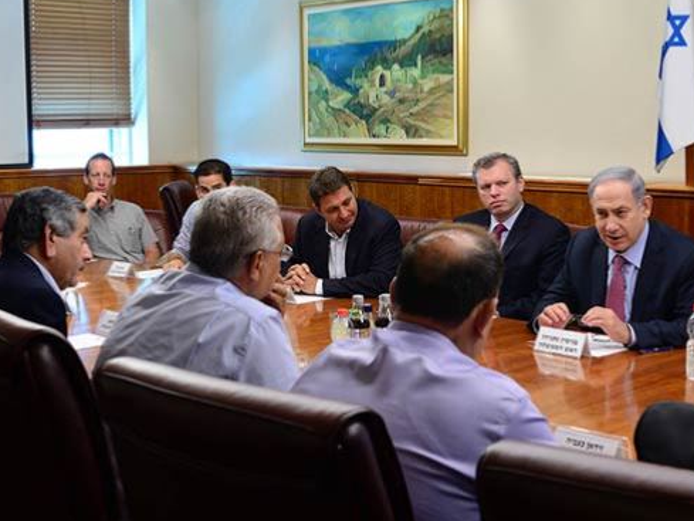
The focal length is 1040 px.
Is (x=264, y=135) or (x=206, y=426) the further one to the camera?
(x=264, y=135)

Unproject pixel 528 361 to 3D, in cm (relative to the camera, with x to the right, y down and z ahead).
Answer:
(55, 31, 317)

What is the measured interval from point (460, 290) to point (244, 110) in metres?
7.30

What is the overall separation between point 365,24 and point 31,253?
4.94m

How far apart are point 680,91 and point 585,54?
1036 mm

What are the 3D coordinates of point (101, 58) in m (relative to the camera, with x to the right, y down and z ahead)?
(-2.10, -1.72, 8.89)

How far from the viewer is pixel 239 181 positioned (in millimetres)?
8649

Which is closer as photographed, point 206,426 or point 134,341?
point 206,426

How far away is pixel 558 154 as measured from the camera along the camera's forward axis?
21.9 feet

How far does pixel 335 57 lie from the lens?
8.03 m

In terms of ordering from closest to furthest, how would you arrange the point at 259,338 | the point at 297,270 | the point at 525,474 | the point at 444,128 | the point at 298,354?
the point at 525,474 < the point at 259,338 < the point at 298,354 < the point at 297,270 < the point at 444,128

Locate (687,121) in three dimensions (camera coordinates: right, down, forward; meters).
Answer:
(1.84, -0.75, 5.55)

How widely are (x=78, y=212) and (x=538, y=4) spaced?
422 centimetres

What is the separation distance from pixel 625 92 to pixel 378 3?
218cm

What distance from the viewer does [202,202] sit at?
268 cm

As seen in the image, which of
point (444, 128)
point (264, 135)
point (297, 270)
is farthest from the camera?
point (264, 135)

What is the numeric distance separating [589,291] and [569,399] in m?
1.23

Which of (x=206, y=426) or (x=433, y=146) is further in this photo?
(x=433, y=146)

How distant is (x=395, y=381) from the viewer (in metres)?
1.77

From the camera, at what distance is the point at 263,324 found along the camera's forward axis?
2354 millimetres

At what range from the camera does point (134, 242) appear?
6.67 metres

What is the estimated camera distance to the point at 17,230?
3.25m

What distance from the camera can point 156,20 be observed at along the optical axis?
358 inches
